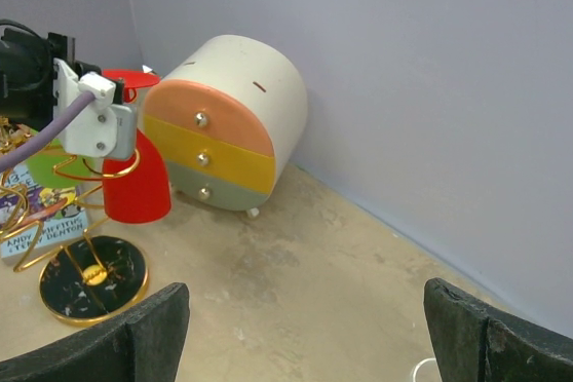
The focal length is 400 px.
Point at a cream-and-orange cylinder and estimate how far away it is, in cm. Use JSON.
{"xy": [226, 116], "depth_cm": 57.1}
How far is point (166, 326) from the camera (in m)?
0.127
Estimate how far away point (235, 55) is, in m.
0.614
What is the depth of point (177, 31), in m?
0.855
